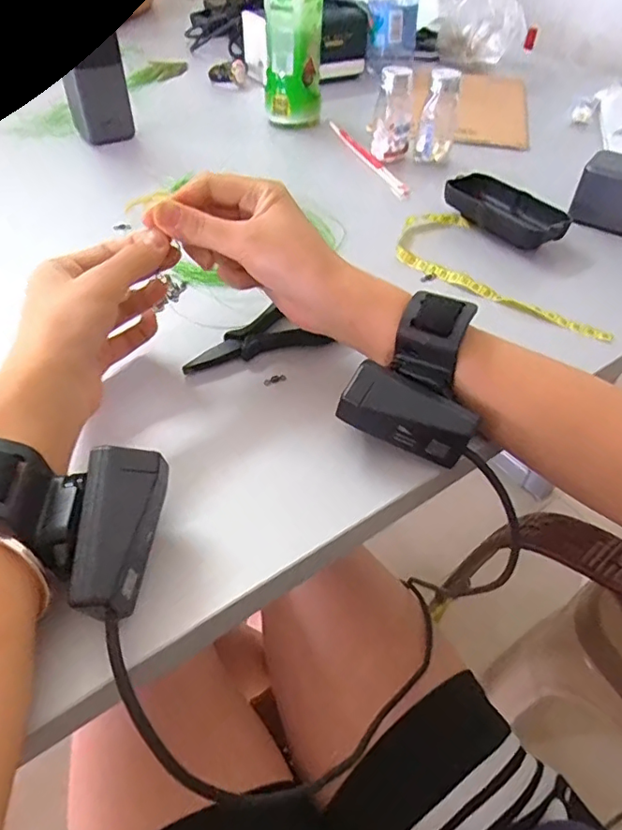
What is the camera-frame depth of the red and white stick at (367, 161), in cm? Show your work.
Edge pixels: (331, 121), (406, 196)
Physical span parallel to the image plane ≈ 11.3 cm
Span in the image = √((406 - 331)² + (196 - 121)²) = 106 px
Focal length ≈ 560 px
Distance = focal length × physical span / span in the image = 560 × 11.3 / 106 = 59.7 cm
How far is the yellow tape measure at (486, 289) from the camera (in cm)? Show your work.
Edge pixels: (395, 248), (612, 333)
Physical span parallel to the image plane ≈ 18.6 cm
Span in the image = √((612 - 395)² + (333 - 248)²) = 233 px
Distance = focal length × physical span / span in the image = 560 × 18.6 / 233 = 44.7 cm
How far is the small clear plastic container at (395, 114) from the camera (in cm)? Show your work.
Edge pixels: (408, 67), (383, 162)
Physical span parallel to the image plane ≈ 9.9 cm
Span in the image = √((408 - 383)² + (162 - 67)²) = 98 px
Distance = focal length × physical span / span in the image = 560 × 9.9 / 98 = 56.6 cm
